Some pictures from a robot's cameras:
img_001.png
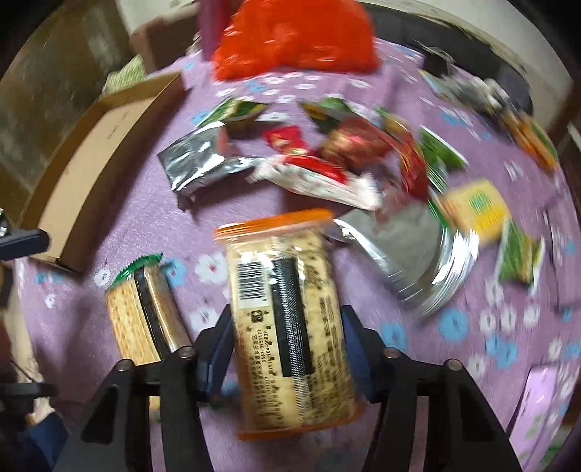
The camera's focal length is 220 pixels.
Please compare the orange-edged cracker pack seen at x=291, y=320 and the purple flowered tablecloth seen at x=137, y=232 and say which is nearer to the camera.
The orange-edged cracker pack.

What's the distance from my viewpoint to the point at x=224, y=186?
Its depth is about 6.5 inches.

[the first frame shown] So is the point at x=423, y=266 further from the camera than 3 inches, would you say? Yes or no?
Yes.

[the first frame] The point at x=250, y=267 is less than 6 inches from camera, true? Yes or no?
Yes.

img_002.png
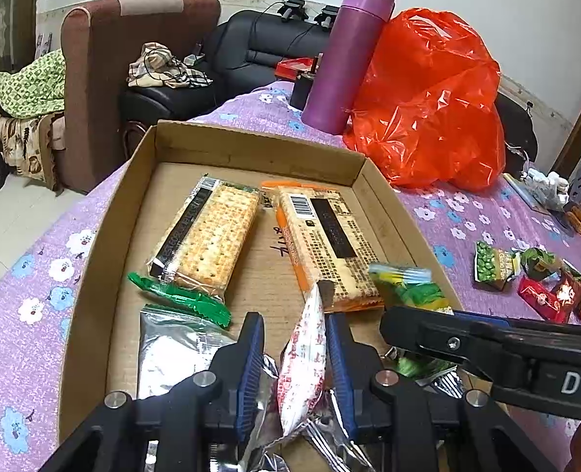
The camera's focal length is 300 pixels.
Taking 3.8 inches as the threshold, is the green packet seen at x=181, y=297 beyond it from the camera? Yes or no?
Yes.

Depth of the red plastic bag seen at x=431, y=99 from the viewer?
The depth is 11.7 inches.

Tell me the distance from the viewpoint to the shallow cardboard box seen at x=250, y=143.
Around 10.0 inches.

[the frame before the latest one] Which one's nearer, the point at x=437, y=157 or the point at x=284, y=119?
Looks like the point at x=437, y=157.

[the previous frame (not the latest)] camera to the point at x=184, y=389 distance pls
The camera is 2.3 inches from the point at x=184, y=389.

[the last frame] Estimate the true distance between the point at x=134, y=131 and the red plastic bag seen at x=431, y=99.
Best guess: 48.0 inches.

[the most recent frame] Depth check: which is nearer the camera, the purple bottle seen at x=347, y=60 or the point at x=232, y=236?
The point at x=232, y=236 is the nearer one.

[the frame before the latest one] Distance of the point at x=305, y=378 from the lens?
Roughly 3.6 inches from the viewpoint.

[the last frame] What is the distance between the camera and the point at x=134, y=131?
44.3 inches or so.

